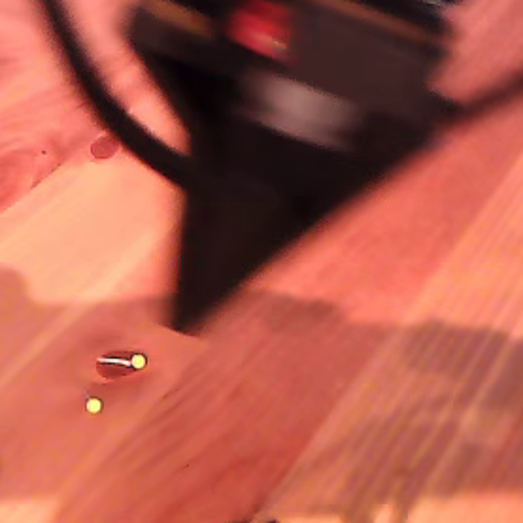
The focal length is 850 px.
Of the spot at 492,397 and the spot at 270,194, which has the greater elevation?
The spot at 270,194
